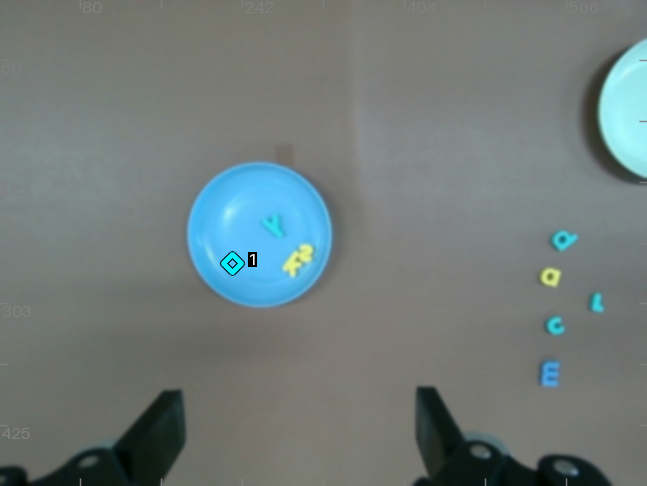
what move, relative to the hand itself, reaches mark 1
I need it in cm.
Left 12.6 cm, up 0.4 cm, forward 39.8 cm.
